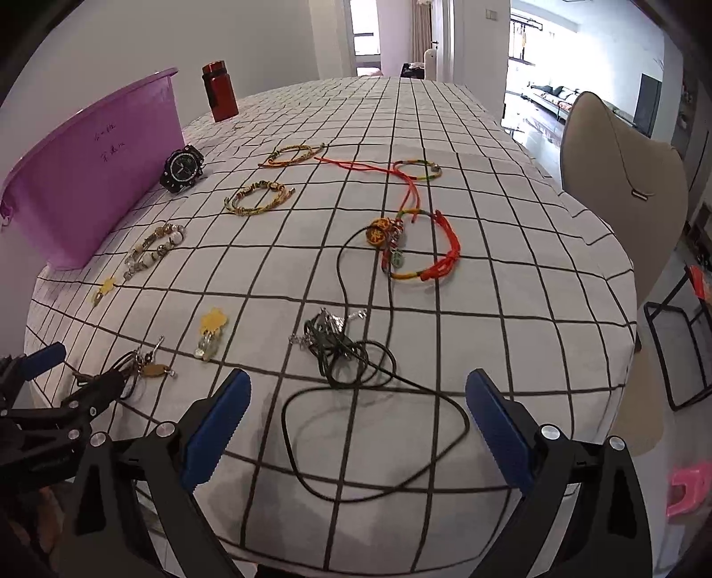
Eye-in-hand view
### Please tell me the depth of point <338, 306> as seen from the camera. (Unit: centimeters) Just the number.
15.8

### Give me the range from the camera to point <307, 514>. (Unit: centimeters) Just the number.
9.2

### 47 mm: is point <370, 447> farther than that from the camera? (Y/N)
Y.

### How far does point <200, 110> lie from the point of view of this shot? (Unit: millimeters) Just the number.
662

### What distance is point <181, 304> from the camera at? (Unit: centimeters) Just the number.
16.8

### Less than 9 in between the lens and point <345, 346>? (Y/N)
Y.

